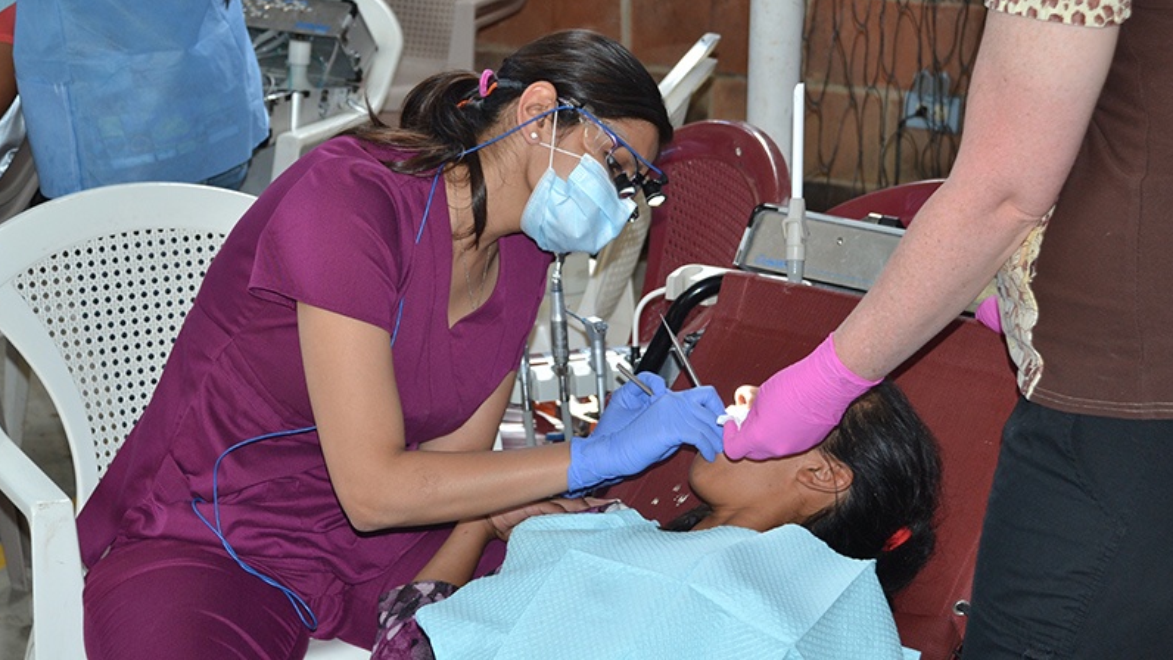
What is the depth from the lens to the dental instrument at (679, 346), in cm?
174.7
